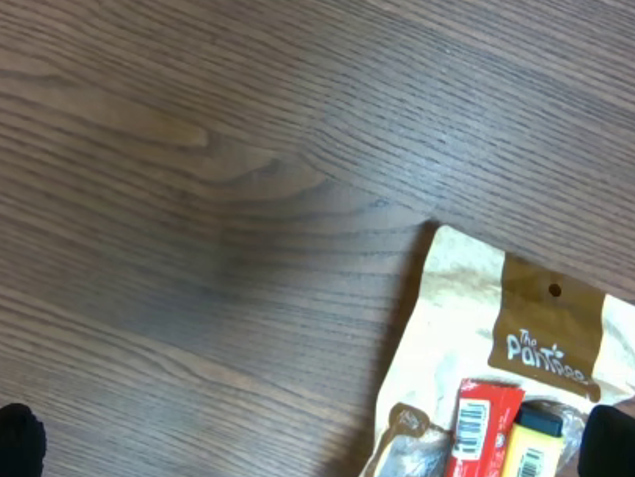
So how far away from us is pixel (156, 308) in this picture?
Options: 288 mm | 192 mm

288 mm

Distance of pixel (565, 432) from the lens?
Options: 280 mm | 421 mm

280 mm

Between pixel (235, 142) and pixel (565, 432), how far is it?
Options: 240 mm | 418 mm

240 mm

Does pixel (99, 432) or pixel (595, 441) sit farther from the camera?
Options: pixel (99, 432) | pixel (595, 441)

pixel (99, 432)

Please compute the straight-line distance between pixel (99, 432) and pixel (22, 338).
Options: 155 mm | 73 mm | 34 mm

73 mm

